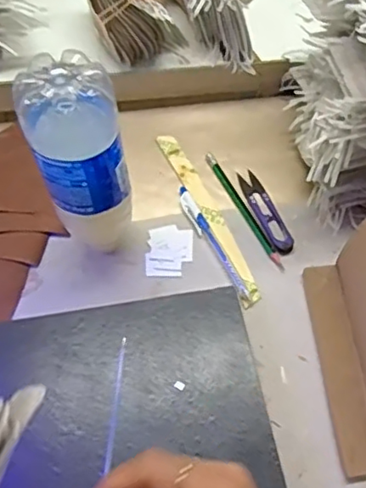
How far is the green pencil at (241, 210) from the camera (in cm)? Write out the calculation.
Edges: (206, 153), (284, 270)
Physical size across the line of sight ≈ 13.6 cm
Size in the image = √((284 - 206)² + (270 - 153)²) = 141 px
Focal length ≈ 590 px
Distance from the camera = focal length × physical size / size in the image = 590 × 13.6 / 141 = 56.9 cm
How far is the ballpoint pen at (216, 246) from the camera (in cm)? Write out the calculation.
Edges: (178, 189), (250, 304)
Physical size across the line of sight ≈ 12.7 cm
Size in the image = √((250 - 178)² + (304 - 189)²) = 136 px
Distance from the camera = focal length × physical size / size in the image = 590 × 12.7 / 136 = 55.1 cm
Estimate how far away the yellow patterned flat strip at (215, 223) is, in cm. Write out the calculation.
Edges: (166, 136), (255, 303)
Physical size across the line of sight ≈ 18.3 cm
Size in the image = √((255 - 166)² + (303 - 136)²) = 189 px
Distance from the camera = focal length × physical size / size in the image = 590 × 18.3 / 189 = 57.1 cm
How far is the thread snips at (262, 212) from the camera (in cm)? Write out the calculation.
Edges: (238, 173), (284, 255)
Physical size across the line of sight ≈ 9.2 cm
Size in the image = √((284 - 238)² + (255 - 173)²) = 94 px
Distance from the camera = focal length × physical size / size in the image = 590 × 9.2 / 94 = 57.7 cm
